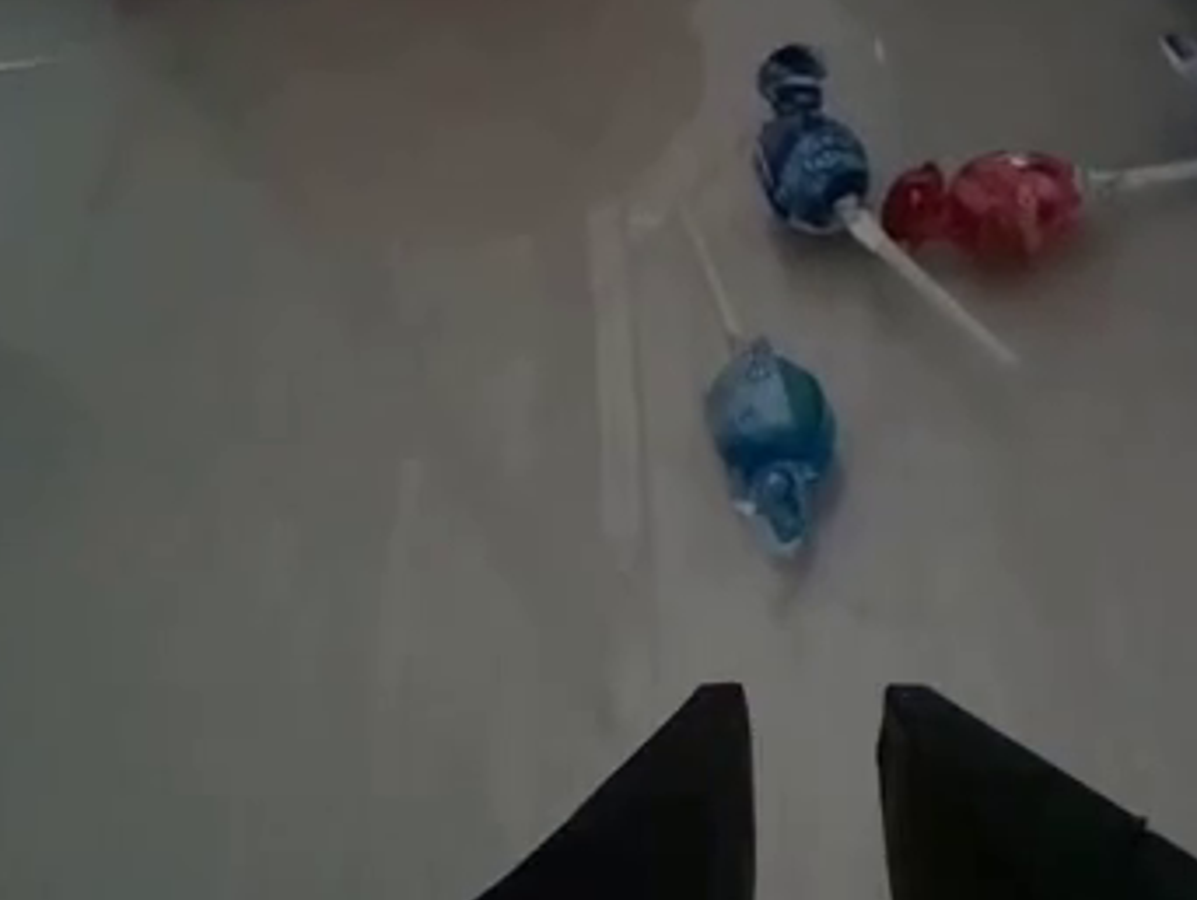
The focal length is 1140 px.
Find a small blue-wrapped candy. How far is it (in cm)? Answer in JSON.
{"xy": [771, 425], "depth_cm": 17.8}
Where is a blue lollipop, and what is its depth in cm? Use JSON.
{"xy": [813, 162], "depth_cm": 21.0}
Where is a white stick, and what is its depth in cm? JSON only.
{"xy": [859, 218], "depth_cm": 20.7}
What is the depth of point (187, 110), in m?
0.289
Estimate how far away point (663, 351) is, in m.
0.212
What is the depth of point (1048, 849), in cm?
7.1
